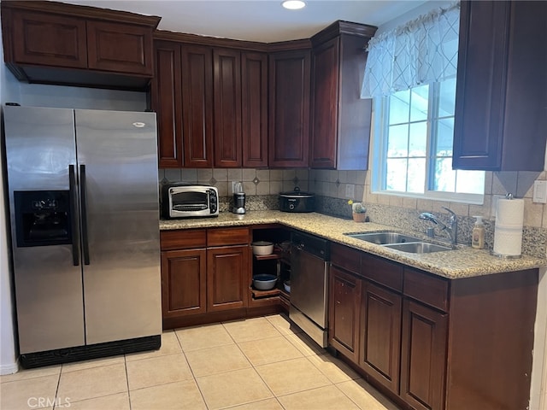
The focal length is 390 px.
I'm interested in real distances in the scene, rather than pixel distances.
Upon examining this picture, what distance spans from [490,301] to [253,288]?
2.10m

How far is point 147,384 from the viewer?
2451 millimetres

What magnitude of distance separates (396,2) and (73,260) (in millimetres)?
2784

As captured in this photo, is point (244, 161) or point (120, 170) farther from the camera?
point (244, 161)

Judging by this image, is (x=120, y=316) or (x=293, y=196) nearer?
(x=120, y=316)

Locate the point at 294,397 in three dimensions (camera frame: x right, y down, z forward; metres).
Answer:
(0.12, 1.14, 2.31)

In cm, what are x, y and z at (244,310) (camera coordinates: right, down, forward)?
(-26, 95, 349)

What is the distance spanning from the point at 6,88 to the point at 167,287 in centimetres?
181

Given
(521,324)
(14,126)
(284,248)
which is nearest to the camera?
(521,324)

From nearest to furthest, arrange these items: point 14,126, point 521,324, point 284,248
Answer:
point 521,324 → point 14,126 → point 284,248

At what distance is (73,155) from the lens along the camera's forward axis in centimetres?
258

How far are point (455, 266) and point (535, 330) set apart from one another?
0.64 meters

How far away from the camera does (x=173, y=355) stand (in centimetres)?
283

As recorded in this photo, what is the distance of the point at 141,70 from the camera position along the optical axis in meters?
2.88

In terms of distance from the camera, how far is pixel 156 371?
261 centimetres

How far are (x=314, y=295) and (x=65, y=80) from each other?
8.55ft

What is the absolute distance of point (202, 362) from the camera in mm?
2729

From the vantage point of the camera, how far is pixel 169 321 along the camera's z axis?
324 cm

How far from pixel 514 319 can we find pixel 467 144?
0.91 metres

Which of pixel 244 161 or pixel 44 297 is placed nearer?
pixel 44 297

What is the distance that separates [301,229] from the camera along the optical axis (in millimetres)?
2998

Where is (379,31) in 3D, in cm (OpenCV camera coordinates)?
(84, -137, 307)

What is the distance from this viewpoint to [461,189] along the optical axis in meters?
2.49
